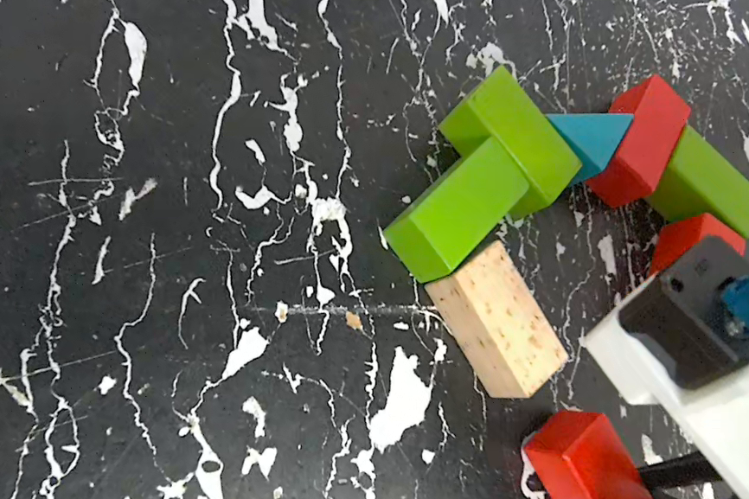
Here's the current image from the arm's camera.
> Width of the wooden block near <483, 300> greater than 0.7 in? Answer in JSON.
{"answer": true}
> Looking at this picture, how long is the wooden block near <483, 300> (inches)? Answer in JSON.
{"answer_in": 2.3}
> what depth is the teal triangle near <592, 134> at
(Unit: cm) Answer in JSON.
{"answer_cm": 28.0}
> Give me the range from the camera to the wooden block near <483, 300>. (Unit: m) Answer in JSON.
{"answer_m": 0.247}
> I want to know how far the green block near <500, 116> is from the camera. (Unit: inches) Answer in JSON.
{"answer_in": 10.4}
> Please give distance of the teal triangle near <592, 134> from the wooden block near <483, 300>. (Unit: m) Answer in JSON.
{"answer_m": 0.102}
